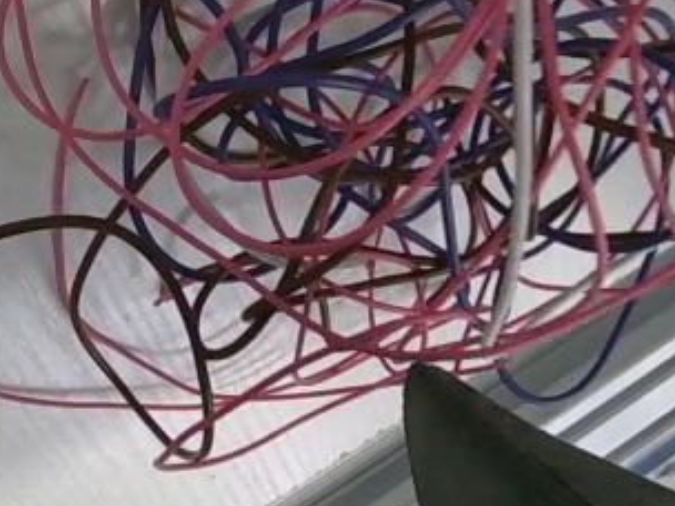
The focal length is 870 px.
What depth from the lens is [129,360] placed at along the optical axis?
0.569 ft

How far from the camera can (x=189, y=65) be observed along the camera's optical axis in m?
0.136

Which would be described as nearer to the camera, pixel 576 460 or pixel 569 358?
pixel 576 460

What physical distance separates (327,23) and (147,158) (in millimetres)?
41

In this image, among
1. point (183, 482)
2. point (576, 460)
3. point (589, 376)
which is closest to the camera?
point (576, 460)

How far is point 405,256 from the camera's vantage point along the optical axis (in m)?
0.191

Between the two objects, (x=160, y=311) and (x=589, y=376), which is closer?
(x=160, y=311)

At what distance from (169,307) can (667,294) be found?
194 mm

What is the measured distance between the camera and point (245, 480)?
21.4 cm

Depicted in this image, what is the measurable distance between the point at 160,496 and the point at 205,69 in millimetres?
105

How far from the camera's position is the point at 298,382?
0.208 metres

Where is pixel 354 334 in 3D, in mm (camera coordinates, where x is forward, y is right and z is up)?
(209, 2, -20)

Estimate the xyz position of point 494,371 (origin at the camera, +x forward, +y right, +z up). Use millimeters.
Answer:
(261, 43, -35)

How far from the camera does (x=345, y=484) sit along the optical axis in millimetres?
252

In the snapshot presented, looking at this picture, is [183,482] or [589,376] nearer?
[183,482]

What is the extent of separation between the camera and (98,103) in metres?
0.141

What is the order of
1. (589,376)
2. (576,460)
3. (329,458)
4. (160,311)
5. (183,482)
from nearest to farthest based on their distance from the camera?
(576,460), (160,311), (183,482), (329,458), (589,376)

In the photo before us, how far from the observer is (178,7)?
0.471ft

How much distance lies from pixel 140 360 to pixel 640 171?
0.145 meters

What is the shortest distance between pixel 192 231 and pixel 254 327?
0.101ft

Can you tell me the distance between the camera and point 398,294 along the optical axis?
205mm

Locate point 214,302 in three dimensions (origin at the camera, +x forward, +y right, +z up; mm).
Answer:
(180, -27, -11)
